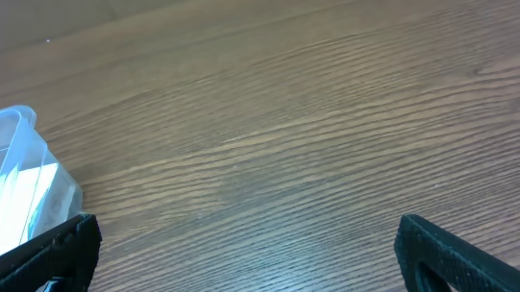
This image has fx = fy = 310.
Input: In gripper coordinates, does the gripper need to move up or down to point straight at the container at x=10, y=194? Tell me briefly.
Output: It's down.
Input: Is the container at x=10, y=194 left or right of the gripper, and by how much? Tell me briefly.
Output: Should be 7.0 inches to the left.
